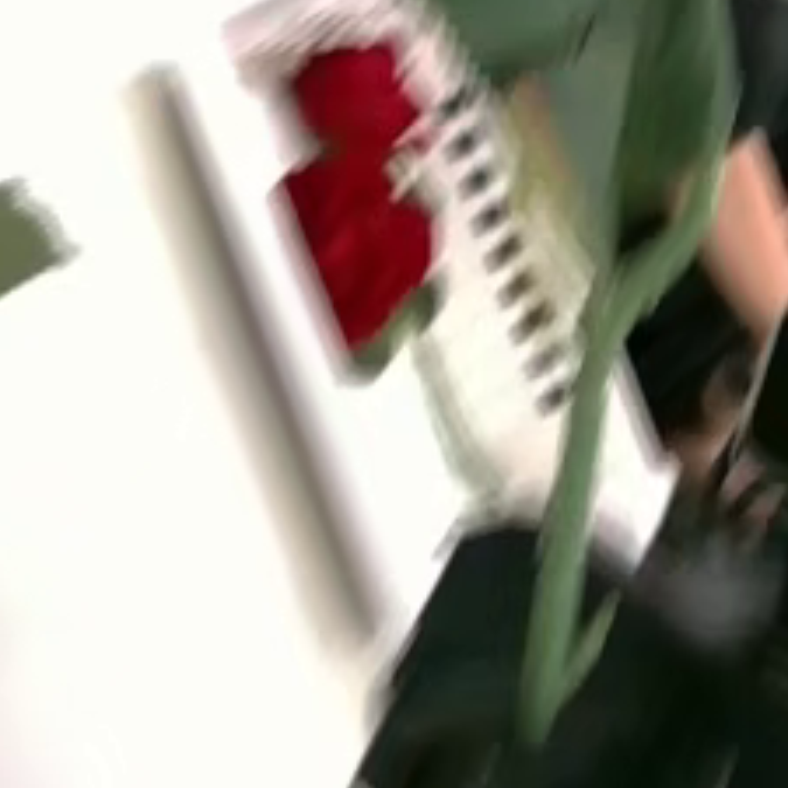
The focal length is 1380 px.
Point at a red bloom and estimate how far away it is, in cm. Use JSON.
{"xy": [369, 257], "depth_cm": 67.3}
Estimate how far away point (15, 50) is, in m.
0.56
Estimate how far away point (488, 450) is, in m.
0.88
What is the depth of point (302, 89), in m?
0.76
